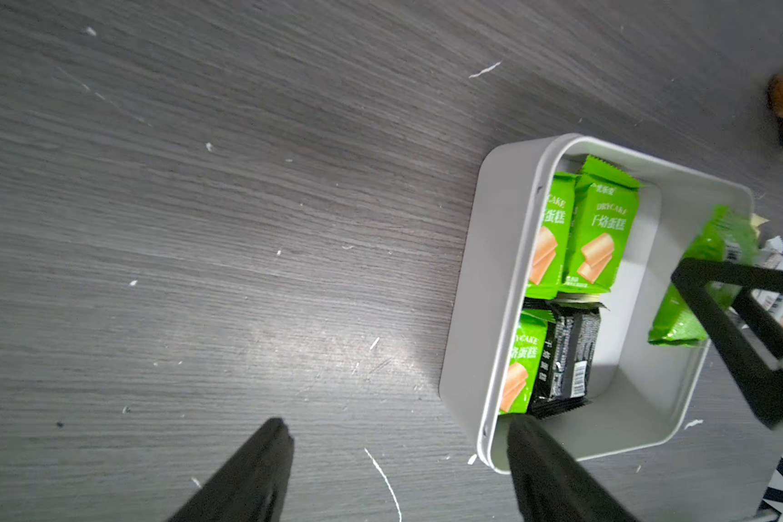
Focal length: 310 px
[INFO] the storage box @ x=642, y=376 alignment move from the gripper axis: right: 214 mm and down: 107 mm
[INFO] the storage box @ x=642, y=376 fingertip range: 271 mm
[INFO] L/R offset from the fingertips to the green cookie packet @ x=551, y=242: right: 98 mm
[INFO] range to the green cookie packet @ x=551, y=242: 185 mm
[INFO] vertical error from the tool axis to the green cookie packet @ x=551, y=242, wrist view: up: 17 mm
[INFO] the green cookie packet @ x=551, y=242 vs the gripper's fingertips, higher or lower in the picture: higher
